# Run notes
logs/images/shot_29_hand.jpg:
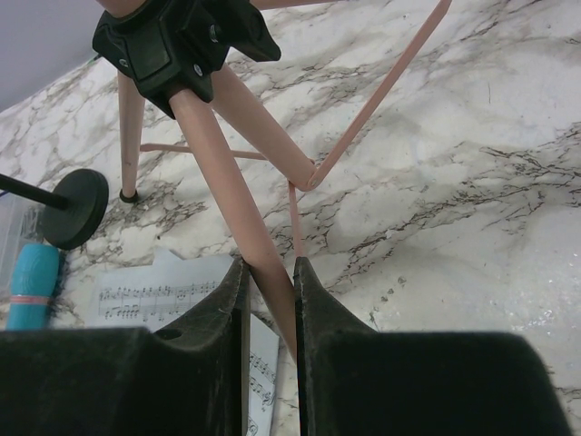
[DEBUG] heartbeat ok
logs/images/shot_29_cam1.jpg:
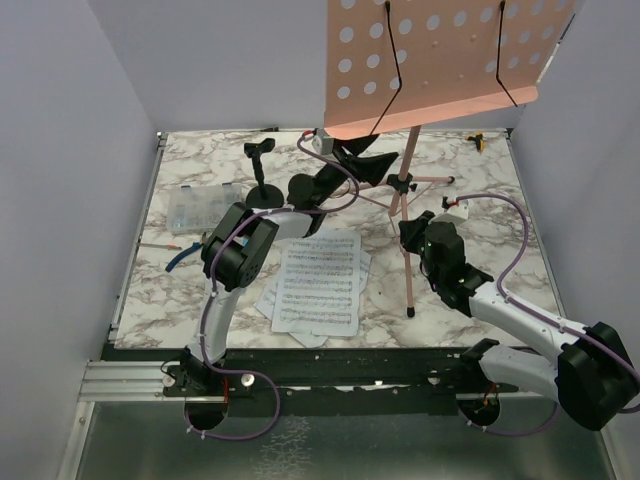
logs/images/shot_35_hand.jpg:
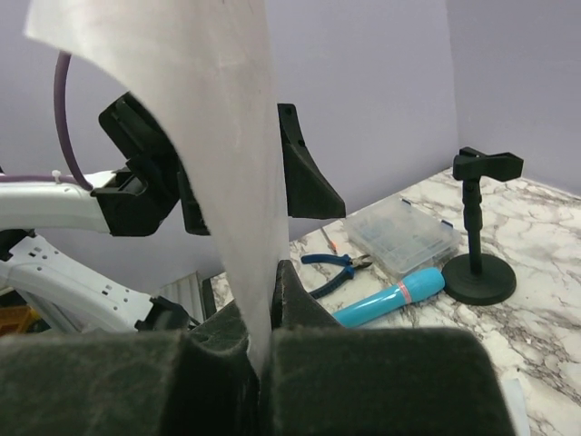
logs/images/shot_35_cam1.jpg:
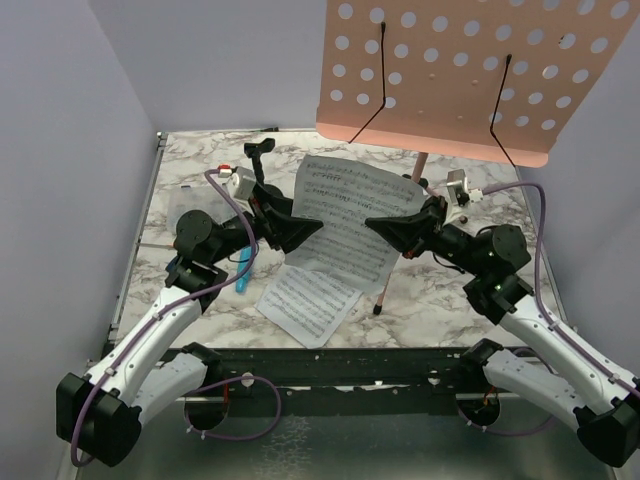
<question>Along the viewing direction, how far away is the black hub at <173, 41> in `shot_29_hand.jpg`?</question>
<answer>The camera is 11.7 cm from the black hub at <173, 41> in `shot_29_hand.jpg`.</answer>
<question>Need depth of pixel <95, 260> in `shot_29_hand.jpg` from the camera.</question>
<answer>The depth is 42.0 cm.</answer>
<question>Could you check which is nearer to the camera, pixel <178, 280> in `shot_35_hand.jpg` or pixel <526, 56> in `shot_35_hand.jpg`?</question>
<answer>I'd say pixel <526, 56> in `shot_35_hand.jpg`.</answer>
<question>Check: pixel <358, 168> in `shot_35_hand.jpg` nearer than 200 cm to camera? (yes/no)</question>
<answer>Yes</answer>
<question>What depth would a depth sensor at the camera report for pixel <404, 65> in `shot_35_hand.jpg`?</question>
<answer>It's roughly 79.5 cm from the lens.</answer>
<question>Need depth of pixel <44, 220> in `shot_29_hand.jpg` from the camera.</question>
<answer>Its depth is about 46.1 cm.</answer>
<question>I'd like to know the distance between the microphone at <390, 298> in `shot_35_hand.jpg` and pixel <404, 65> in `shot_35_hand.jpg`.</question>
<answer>About 53.5 cm, straight-line.</answer>
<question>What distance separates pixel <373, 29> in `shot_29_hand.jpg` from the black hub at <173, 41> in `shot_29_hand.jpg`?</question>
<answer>The distance is about 29.0 cm.</answer>
